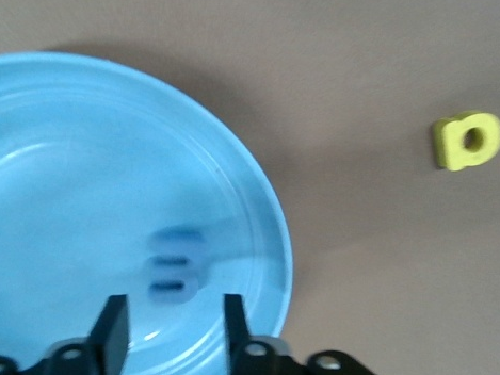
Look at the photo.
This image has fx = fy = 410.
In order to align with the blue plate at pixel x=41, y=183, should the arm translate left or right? Left.
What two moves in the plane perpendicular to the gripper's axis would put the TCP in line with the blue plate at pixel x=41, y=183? 6.2 cm left, then 5.0 cm up.
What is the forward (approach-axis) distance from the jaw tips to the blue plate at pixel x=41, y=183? 2.5 cm.
